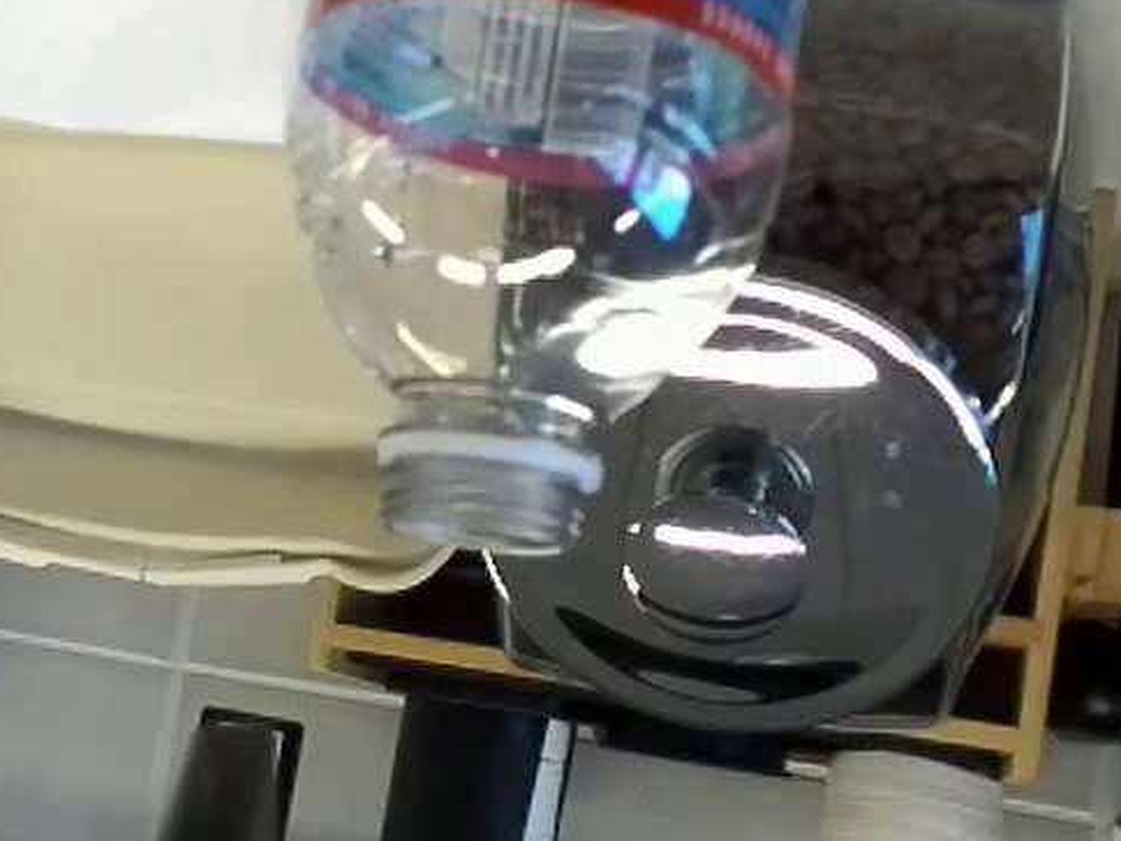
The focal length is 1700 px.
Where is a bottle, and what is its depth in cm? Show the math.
Pixel: (542, 100)
Opposite edges: (290, 114), (780, 176)
Apparent span = sqrt((780 - 290)^2 + (176 - 114)^2) = 494 px
Physical span ≈ 6.0 cm
Distance from the camera = focal length * physical span / apparent span = 1700 * 6.0 / 494 = 20.6 cm
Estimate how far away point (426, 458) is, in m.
0.203
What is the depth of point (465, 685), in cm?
61.7
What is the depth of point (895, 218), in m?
0.396
